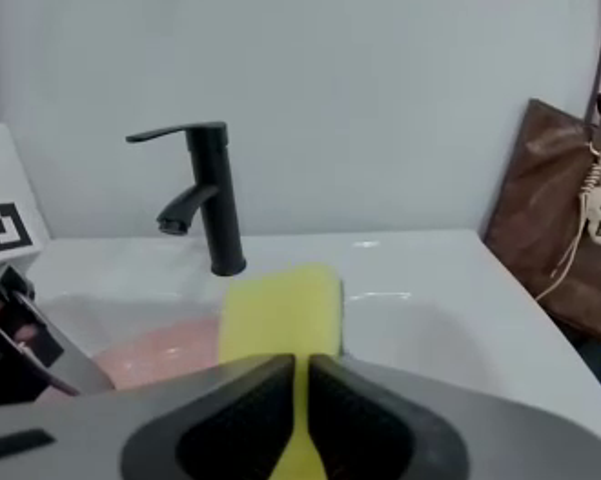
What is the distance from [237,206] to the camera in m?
0.402

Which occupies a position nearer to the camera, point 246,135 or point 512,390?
point 512,390

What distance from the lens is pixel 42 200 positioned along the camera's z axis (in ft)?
1.277

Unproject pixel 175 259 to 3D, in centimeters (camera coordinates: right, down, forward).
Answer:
(-17.4, 2.8, 36.4)

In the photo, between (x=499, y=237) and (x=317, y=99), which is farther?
(x=499, y=237)

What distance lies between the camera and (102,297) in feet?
1.032

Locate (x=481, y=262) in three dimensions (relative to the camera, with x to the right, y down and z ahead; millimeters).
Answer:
(240, 33, 328)

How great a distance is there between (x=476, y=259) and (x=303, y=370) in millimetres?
327

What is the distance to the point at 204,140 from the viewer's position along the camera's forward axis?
25.3 centimetres

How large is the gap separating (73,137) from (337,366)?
49.6 centimetres

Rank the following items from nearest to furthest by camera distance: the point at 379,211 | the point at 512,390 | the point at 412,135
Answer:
the point at 512,390
the point at 412,135
the point at 379,211

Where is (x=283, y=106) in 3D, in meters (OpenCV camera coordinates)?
(-0.023, -0.174, 0.333)

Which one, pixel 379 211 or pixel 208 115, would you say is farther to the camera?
pixel 379 211

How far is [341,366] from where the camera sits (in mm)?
96

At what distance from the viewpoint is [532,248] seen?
1.069ft

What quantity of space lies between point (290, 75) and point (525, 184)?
0.362 metres

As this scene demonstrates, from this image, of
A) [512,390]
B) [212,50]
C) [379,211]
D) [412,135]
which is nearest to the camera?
[512,390]

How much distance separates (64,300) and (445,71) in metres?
0.592

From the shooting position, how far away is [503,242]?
1.196ft

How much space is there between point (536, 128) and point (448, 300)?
0.276m

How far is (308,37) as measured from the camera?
11.41 inches

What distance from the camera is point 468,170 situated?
1.183 feet

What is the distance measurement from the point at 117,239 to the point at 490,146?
59.8 centimetres
